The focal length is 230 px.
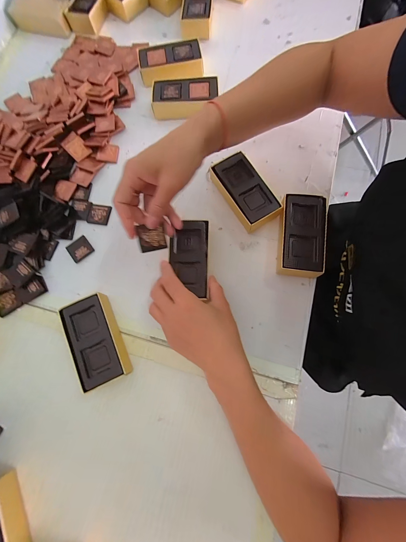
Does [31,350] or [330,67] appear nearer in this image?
[330,67]

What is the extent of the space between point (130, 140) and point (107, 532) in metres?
0.553

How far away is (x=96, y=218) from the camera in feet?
1.194

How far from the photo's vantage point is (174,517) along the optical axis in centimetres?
26.5

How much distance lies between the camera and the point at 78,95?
40.7 centimetres

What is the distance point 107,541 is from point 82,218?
0.420m

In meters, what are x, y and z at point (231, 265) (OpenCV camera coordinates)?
(0.042, -0.008, 0.340)

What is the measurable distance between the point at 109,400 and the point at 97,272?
180 mm

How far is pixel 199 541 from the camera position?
0.257 meters

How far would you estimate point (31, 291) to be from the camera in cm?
33.5

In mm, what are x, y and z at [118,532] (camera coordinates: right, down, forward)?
(-98, 303, 262)

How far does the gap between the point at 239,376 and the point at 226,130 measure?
10.71 inches

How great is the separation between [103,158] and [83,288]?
22.6 centimetres

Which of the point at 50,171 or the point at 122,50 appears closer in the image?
the point at 50,171

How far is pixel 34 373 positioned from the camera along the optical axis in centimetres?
31.7

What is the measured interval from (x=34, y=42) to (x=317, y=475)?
0.903m

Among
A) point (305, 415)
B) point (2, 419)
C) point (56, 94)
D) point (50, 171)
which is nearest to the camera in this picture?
point (2, 419)

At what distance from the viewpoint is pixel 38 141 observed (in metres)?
0.365

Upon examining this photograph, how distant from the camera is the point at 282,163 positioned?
0.375m

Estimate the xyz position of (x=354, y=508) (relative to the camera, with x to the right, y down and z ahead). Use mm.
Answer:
(159, 249, 237)

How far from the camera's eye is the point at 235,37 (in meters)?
0.450

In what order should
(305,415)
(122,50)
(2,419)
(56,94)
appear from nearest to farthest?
(2,419)
(56,94)
(122,50)
(305,415)

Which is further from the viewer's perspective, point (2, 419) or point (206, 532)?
point (2, 419)
